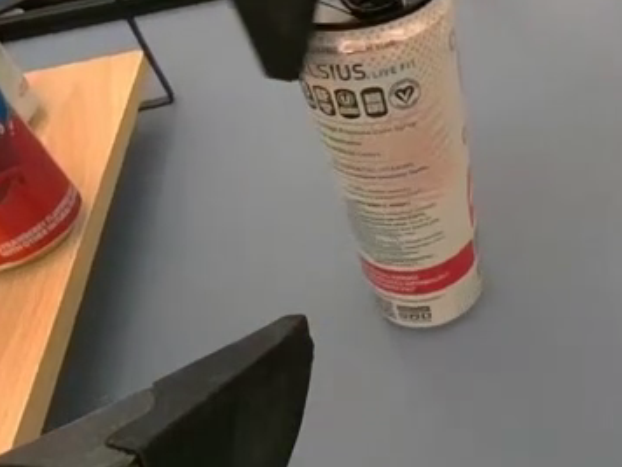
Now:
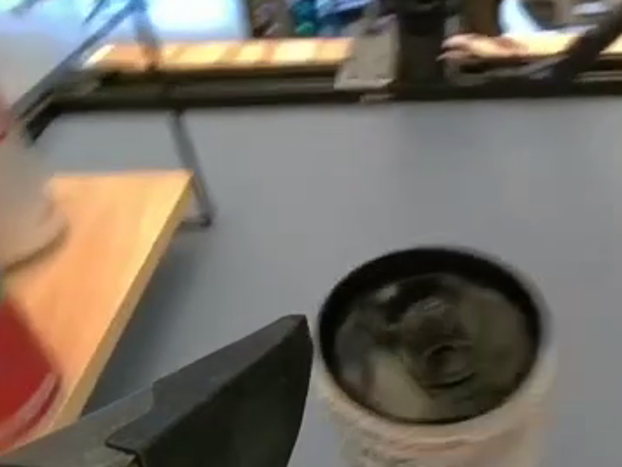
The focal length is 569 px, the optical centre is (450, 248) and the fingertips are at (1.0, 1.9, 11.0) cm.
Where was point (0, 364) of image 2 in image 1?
[29, 169]
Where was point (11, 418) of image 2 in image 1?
[48, 216]
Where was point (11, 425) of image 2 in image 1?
[49, 221]
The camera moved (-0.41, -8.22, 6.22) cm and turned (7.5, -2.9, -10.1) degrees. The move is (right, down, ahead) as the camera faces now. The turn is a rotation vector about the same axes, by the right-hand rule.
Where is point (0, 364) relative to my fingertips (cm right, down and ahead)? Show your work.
Match in image 1: (29, 169)
Lens distortion: small
Without the rotation = (29, 169) rotated by (-7.5, 2.9, 10.1) degrees = (91, 179)
Parallax in y = 179 - 364 = -185 px
Pixels from centre = 179 - 248 = -69 px
Depth = (focal length * move down - pixels from centre * move ahead) / parallax = (569 * (-8.22) - (-69) * 6.22) / (-185) = (-4677.18 - (-429.18)) / (-185) = -4248 / (-185) = 23.0 cm
Right of the camera ≈ -18.5 cm
Down from the camera ≈ 4.8 cm
Offset = (right, down, depth) - fingertips = (-18.5, 4.8, 23.0) - (1.0, 1.9, 11.0) = (-19.5, 2.9, 12.0) cm
Between the fingers? no
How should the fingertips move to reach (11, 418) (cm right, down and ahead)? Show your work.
Match in image 1: (48, 216)
Lens distortion: small
Without the rotation = (48, 216) rotated by (-7.5, 2.9, 10.1) degrees = (97, 225)
Parallax in y = 225 - 418 = -193 px
Pixels from centre = 225 - 248 = -23 px
Depth = (focal length * move down - pixels from centre * move ahead) / parallax = (569 * (-8.22) - (-23) * 6.22) / (-193) = (-4677.18 - (-143.06)) / (-193) = -4534.12 / (-193) = 23.5 cm
Right of the camera ≈ -18.5 cm
Down from the camera ≈ 7.2 cm
Offset = (right, down, depth) - fingertips = (-18.5, 7.2, 23.5) - (1.0, 1.9, 11.0) = (-19.5, 5.3, 12.5) cm
Between the fingers? no
